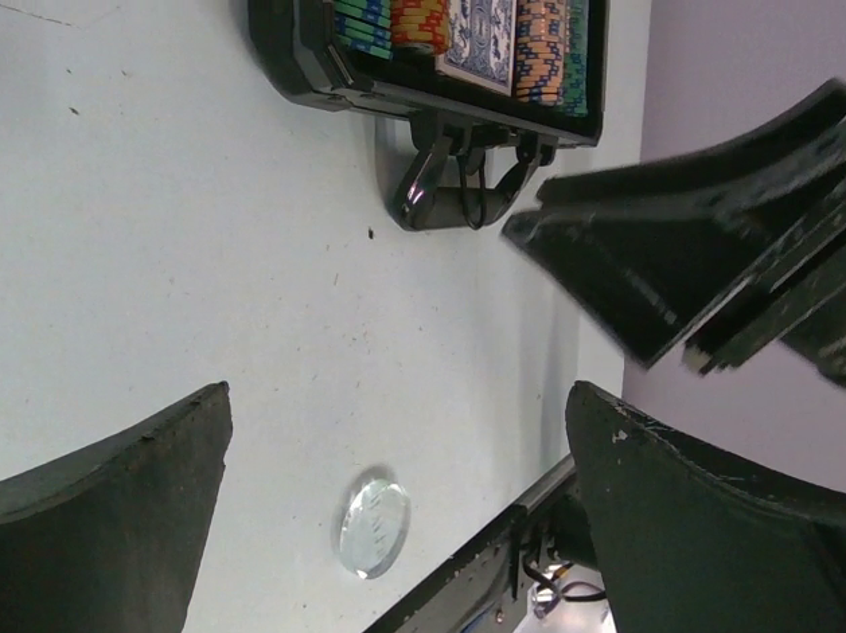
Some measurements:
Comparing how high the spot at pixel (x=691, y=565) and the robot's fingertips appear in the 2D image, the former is lower.
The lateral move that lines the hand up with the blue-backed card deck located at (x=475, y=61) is 1.8 in right.
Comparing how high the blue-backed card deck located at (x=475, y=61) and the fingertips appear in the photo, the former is higher.
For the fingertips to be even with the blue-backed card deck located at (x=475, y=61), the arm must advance 9.9 in.
